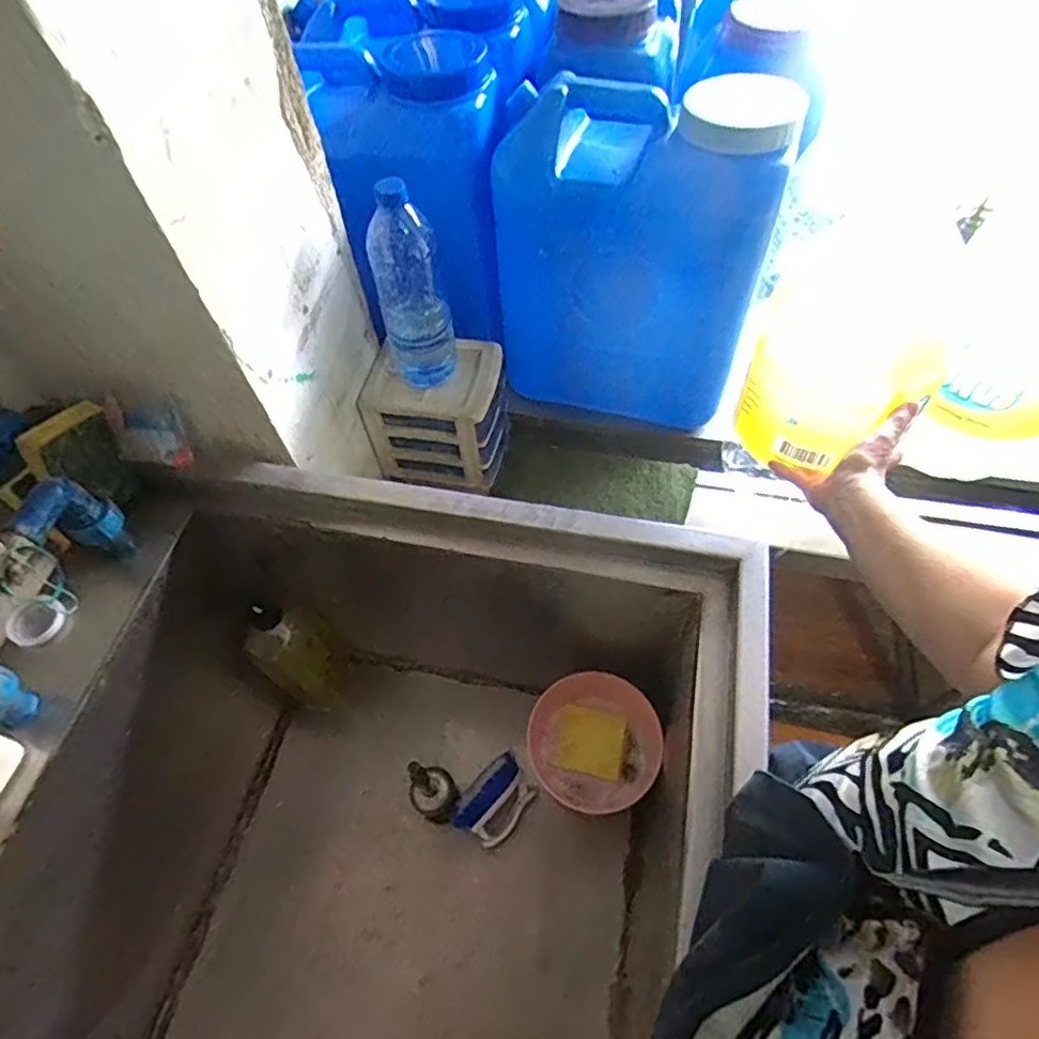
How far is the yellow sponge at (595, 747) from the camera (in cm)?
76.2
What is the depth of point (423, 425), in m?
0.81
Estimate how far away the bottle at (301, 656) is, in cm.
84.6
